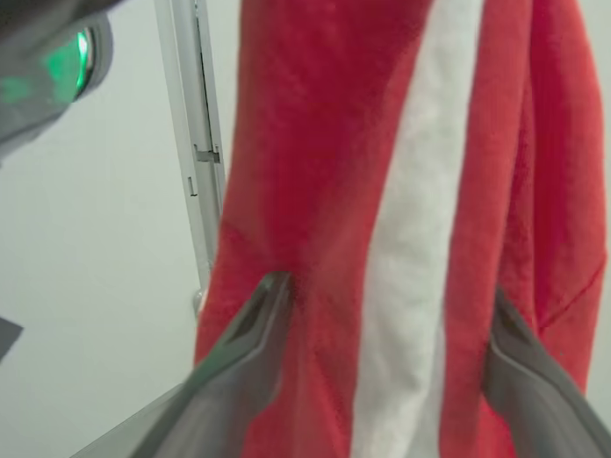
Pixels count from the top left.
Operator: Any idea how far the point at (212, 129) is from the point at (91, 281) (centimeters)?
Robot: 36.1 centimeters
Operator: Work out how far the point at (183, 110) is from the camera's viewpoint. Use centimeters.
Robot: 76.6 centimeters
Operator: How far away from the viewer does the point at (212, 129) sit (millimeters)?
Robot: 878 millimeters
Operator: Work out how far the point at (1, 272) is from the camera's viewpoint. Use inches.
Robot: 23.3 inches
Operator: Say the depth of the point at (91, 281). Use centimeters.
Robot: 68.8 centimeters
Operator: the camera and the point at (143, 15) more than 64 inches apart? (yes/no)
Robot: no
